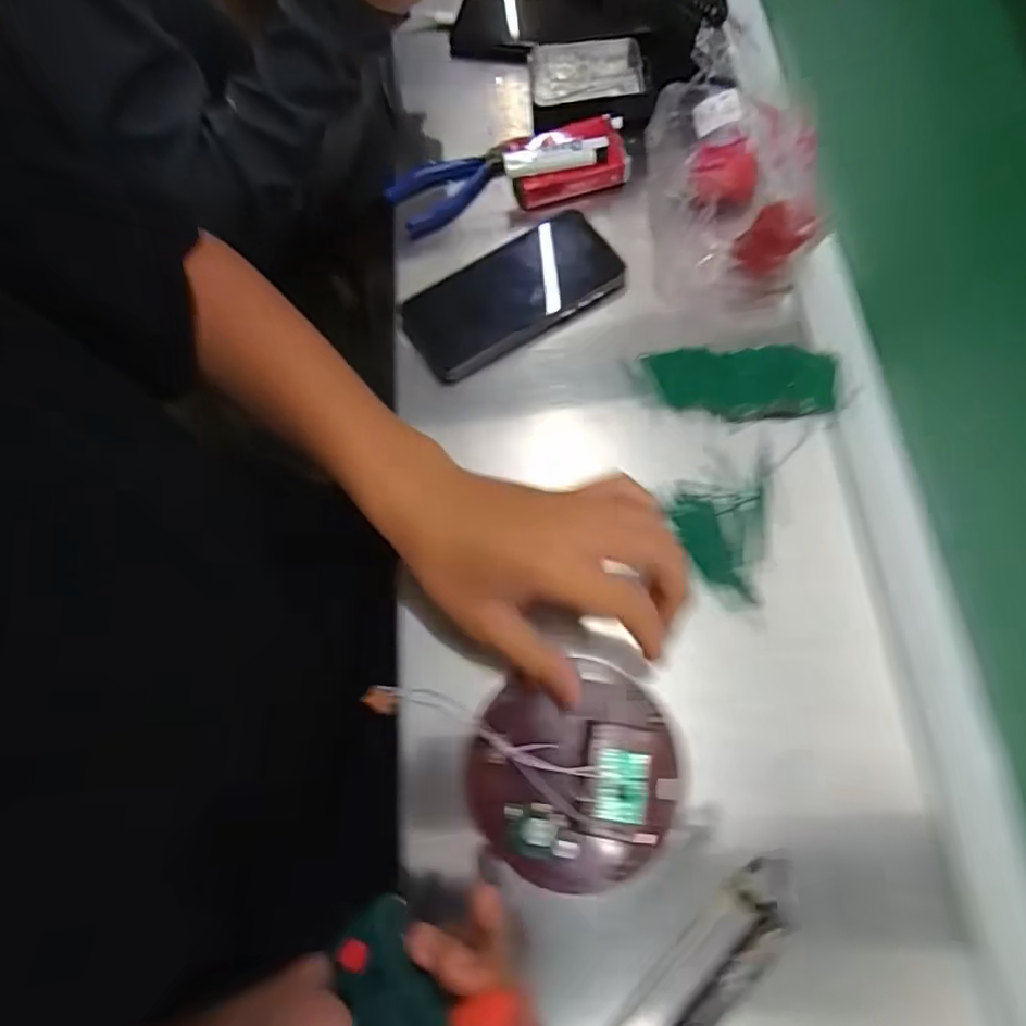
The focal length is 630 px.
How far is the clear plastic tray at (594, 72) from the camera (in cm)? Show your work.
Opposite edges: (530, 79), (643, 64)
Actual size across the view ≈ 10.2 cm
Size in the image = √((643 − 530)² + (79 − 64)²) = 114 px
Distance = focal length × actual size / size in the image = 630 × 10.2 / 114 = 56.4 cm
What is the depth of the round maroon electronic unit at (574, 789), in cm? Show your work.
Opposite edges: (575, 655), (575, 895)
Actual size across the view ≈ 13.5 cm
Size in the image = 895 − 655 = 240 px
Distance = focal length × actual size / size in the image = 630 × 13.5 / 240 = 35.4 cm
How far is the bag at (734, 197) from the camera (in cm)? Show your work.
Opposite edges: (734, 86), (734, 313)
Actual size across the view ≈ 17.0 cm
Size in the image = 313 − 86 = 227 px
Distance = focal length × actual size / size in the image = 630 × 17.0 / 227 = 47.2 cm
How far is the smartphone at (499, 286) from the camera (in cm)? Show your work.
Opposite edges: (416, 351), (607, 241)
Actual size across the view ≈ 16.7 cm
Size in the image = √((607 − 416)² + (351 − 241)²) = 220 px
Distance = focal length × actual size / size in the image = 630 × 16.7 / 220 = 47.8 cm
